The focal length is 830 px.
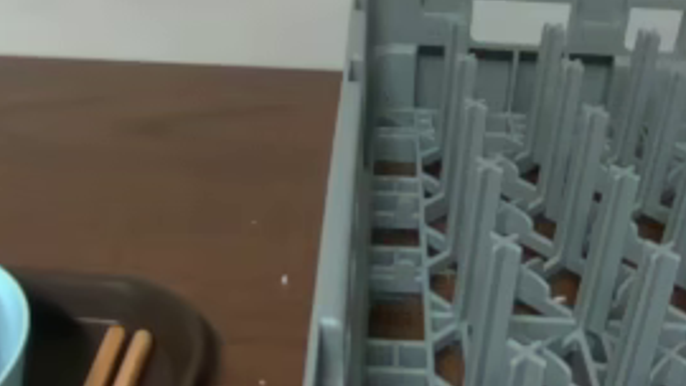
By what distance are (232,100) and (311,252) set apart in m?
0.19

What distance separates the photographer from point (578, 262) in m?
0.40

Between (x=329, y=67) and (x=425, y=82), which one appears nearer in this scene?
(x=425, y=82)

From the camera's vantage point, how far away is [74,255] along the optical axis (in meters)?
0.41

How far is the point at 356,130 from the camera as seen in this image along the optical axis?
1.005 ft

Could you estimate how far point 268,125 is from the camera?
1.758 feet

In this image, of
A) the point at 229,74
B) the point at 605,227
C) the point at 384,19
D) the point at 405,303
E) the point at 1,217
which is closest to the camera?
the point at 605,227

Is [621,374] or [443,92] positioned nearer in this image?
[621,374]

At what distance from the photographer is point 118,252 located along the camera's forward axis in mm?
413

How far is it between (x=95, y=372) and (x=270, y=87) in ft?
0.97

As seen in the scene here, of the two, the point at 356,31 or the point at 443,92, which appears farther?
the point at 443,92

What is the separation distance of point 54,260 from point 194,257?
0.07 meters

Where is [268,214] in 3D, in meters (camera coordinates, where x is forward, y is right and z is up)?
(0.447, -0.040, -0.012)

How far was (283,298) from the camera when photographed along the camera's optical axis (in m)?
0.39

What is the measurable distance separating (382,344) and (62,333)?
138 millimetres

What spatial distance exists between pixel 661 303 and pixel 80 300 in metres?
0.25

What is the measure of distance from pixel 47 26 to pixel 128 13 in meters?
0.06

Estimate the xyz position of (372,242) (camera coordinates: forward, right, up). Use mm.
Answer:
(413, 15, -25)

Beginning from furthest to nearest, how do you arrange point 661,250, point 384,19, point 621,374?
1. point 384,19
2. point 621,374
3. point 661,250

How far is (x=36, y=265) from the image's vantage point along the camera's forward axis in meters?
0.40

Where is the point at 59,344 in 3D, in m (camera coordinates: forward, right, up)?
(0.354, -0.120, -0.064)

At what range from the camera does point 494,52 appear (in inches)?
19.83

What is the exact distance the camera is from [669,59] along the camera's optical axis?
18.99 inches
